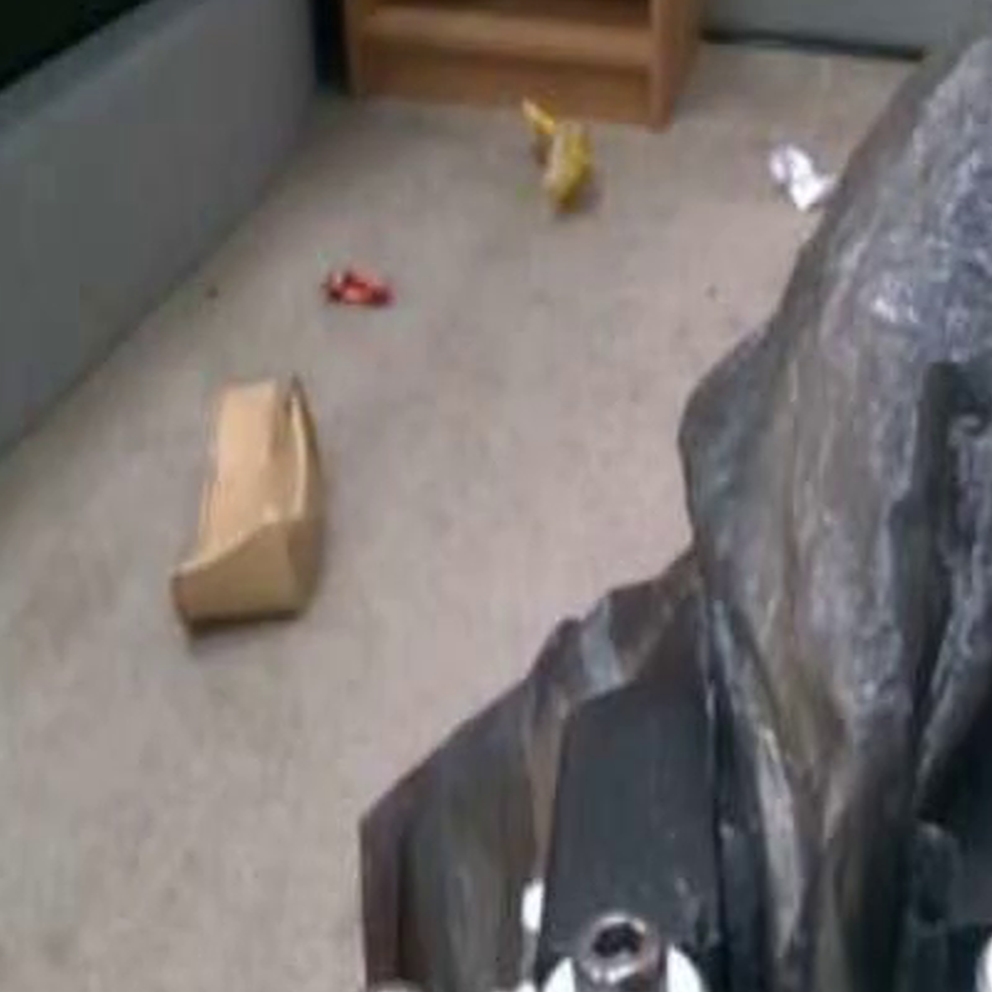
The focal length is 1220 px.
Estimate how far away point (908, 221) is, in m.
0.131
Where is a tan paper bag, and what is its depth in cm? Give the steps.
Pixel: (256, 502)
Edges: (240, 624), (269, 380)
Size in pixels = √((269 − 240)² + (624 − 380)²) = 246 px
Actual size ≈ 17.7 cm
Distance = focal length × actual size ÷ size in pixels = 1220 × 17.7 ÷ 246 = 87.8 cm
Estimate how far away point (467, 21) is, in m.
1.555
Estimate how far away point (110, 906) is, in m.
0.678
